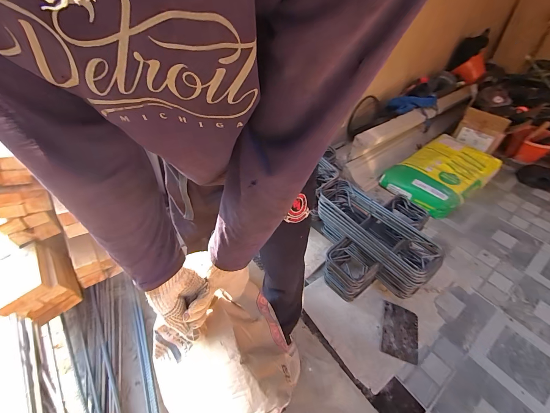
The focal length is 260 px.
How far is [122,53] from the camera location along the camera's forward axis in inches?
6.86

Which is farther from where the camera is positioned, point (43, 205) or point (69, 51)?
point (43, 205)

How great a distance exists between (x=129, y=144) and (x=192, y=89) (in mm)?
158

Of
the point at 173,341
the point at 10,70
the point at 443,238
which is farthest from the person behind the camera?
the point at 443,238

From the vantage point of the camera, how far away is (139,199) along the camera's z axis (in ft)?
1.09

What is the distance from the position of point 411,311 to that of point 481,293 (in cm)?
35.8

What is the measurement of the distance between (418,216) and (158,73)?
107.2 centimetres

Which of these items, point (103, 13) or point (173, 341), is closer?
point (103, 13)

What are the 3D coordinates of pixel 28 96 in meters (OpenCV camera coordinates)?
(-0.227, -0.102, 0.239)

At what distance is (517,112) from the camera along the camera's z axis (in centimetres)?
161.9

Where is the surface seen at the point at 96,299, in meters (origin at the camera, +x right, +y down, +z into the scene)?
(-0.730, 0.380, 1.062)

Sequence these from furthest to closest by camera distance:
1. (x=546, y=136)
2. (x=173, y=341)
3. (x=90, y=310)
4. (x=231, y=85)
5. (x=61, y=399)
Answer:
(x=546, y=136) → (x=90, y=310) → (x=61, y=399) → (x=173, y=341) → (x=231, y=85)

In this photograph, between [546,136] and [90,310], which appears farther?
[546,136]

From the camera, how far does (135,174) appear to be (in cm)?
31.9

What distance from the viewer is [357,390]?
83.6 centimetres

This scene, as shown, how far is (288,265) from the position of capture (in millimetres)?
576

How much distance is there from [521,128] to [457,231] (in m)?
0.90

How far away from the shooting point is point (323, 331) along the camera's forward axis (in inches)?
37.21

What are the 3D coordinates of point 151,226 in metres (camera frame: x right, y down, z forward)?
(-0.170, 0.027, 0.356)

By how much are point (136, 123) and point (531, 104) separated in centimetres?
236.0

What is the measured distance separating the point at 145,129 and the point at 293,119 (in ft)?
0.46

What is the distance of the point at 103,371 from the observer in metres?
0.89

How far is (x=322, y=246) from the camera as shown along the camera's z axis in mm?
1160
